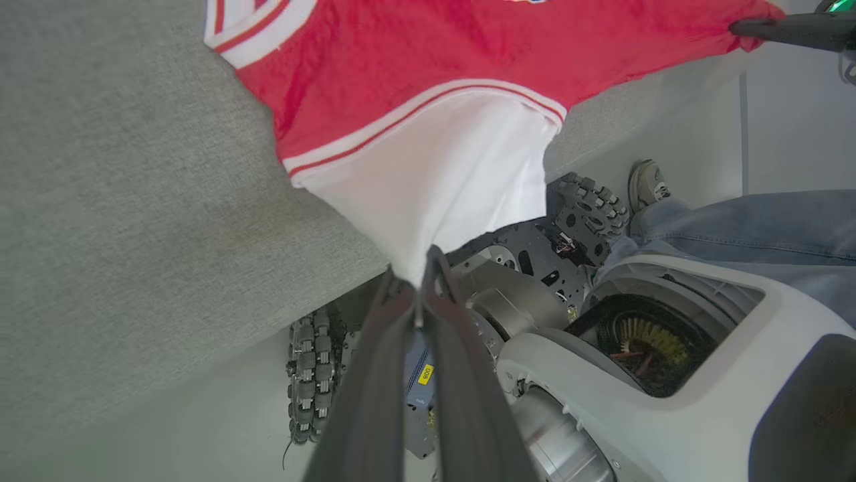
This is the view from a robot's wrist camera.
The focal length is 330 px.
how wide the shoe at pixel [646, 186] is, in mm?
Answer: 99 millimeters
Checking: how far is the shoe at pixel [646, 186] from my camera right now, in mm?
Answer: Roughly 836 millimeters.
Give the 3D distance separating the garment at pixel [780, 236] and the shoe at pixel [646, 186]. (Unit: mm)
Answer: It's about 282 millimeters.
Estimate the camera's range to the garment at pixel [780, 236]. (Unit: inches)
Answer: 25.3 inches, roughly.
